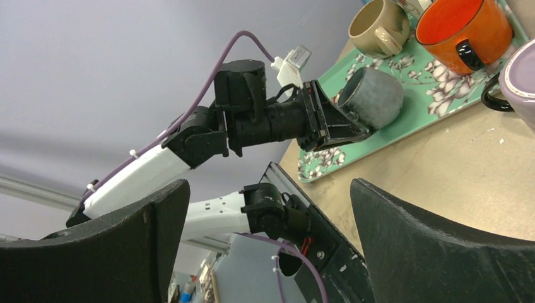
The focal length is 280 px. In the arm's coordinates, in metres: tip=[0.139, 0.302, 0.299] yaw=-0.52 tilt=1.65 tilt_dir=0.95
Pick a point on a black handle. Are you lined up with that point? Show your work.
Black handle: pixel (467, 53)
Spot straight below the gripper: (516, 294)
Offset right in the picture ~ 0.115 m (measured in the arm's xy plane; from this camera angle, the point appears left of the landing spot)
Offset up in the picture ~ 0.217 m
Picture right, in the arm's axes = (cos(yaw), sin(yaw)) = (cos(-0.52), sin(-0.52)) = (0.868, -0.497)
Picture up, in the arm's axes = (-sin(yaw), cos(yaw)) = (0.497, 0.868)
Move = offset right * picture right + offset up * picture up = 0.115 * (0.868, -0.497) + 0.217 * (0.497, 0.868) = (0.208, 0.131) m
Goal = tip + move = (0.139, 0.302) + (0.208, 0.131) = (0.347, 0.433) m
Distance to move = sqrt(0.208**2 + 0.131**2) = 0.246 m
Lined up (within 0.02 m)? 0.246 >= 0.02, so no
